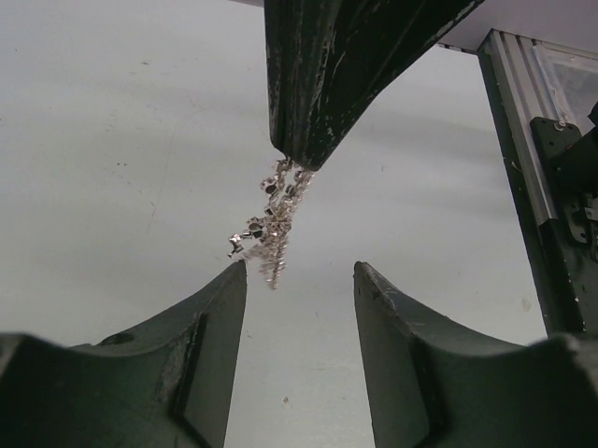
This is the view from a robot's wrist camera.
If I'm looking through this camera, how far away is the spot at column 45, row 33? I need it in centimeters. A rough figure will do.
around 43 cm
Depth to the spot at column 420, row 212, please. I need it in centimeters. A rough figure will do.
around 40 cm
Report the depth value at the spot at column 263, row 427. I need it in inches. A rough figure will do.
around 11 in
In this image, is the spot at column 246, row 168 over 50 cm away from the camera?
no
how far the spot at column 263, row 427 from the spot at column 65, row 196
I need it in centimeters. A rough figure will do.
around 27 cm
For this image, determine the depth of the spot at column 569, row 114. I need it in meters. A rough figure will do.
around 0.53 m
